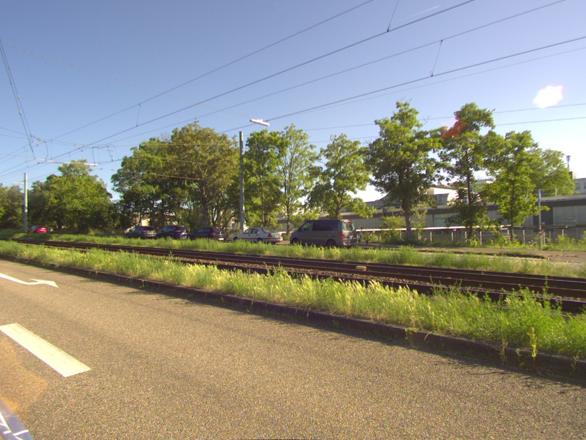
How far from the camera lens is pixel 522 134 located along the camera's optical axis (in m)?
25.2

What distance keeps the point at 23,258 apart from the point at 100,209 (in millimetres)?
51575

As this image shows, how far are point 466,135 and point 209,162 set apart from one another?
25.2 m

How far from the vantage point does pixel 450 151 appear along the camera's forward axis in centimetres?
2570

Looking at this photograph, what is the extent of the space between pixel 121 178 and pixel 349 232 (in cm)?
3665

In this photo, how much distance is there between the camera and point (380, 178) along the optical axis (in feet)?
83.1

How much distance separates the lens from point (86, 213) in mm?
64398

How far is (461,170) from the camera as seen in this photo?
26.4 metres

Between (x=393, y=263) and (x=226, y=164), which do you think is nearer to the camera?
(x=393, y=263)

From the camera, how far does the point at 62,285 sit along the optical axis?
920 cm

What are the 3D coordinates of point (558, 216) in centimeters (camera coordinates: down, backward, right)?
(-39, -4005, 2841)

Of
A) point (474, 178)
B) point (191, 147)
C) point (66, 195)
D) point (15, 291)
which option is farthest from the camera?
point (66, 195)

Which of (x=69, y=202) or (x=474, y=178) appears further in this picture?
(x=69, y=202)

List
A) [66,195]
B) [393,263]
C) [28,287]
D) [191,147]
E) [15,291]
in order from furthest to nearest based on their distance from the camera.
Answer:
[66,195] > [191,147] > [393,263] > [28,287] > [15,291]

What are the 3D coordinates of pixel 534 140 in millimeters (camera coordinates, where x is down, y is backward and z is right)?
(-5016, -24144, 15632)

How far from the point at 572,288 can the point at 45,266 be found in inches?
611

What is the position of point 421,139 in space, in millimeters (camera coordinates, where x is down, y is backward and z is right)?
(-5602, -26451, 9160)

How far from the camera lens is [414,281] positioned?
30.7 feet

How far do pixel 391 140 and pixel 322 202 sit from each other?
37.2 feet

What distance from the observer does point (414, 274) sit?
37.4 feet

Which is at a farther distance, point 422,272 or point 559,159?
point 559,159

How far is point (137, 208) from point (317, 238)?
126 feet

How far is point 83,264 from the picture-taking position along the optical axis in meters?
11.4
